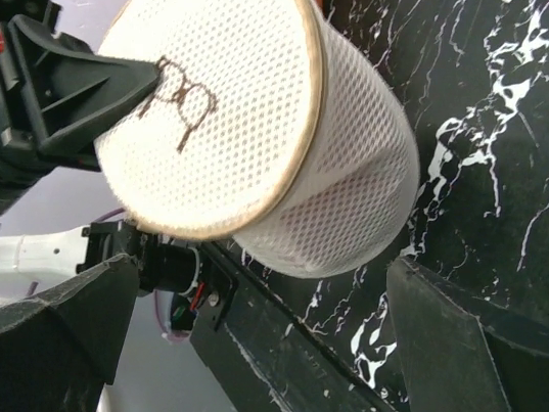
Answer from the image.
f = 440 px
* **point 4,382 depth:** 0.08 m.
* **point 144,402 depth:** 0.65 m.
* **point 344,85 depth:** 0.21 m.
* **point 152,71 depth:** 0.25 m.
